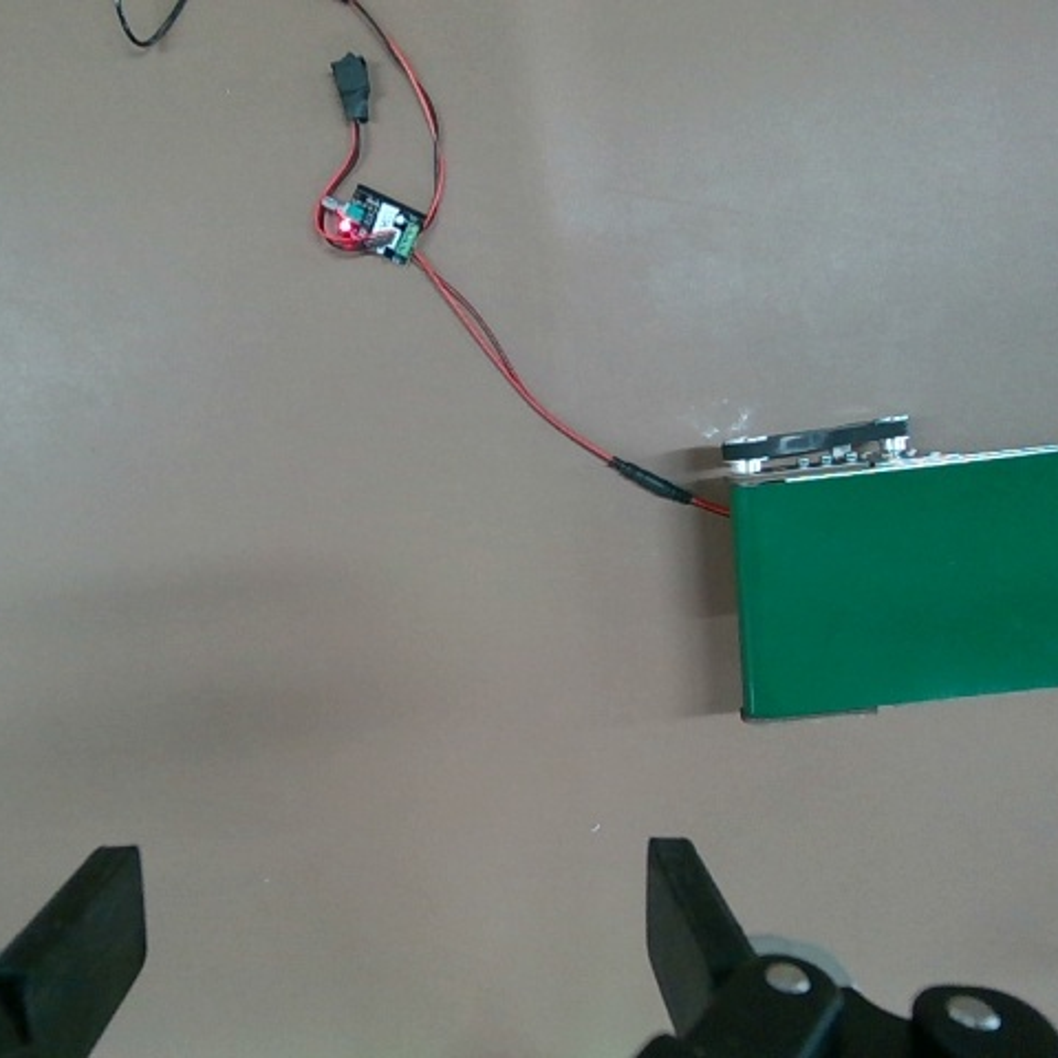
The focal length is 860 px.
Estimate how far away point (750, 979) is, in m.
0.106
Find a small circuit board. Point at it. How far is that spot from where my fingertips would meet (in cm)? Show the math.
Where the fingertips would meet: pixel (400, 861), depth ≈ 16.4 cm
Small circuit board: pixel (391, 230), depth ≈ 54.8 cm
Ahead = object depth - fingertip depth = 54.8 - 16.4 = 38.4 cm
Right of the fingertips ≈ -3.0 cm
Down from the fingertips ≈ -26.0 cm
Distance = sqrt(ahead^2 + right^2 + down^2) = sqrt(38.4^2 + (-3.0)^2 + (-26.0)^2) = 46.5 cm
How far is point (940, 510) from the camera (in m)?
0.505
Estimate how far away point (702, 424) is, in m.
0.571
